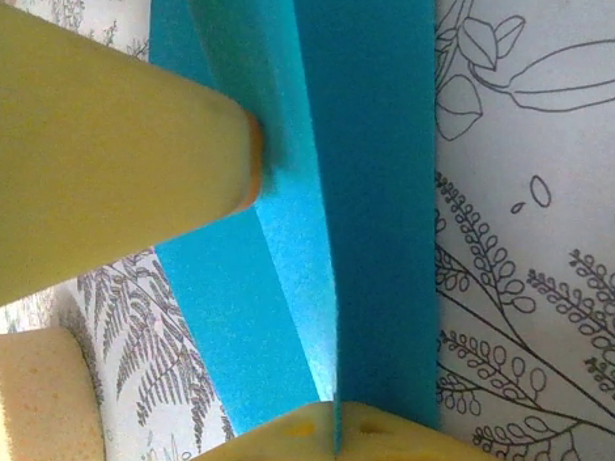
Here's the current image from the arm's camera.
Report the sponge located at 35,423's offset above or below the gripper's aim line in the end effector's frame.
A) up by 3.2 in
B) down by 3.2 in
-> B
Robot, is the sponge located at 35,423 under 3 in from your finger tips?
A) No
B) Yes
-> A
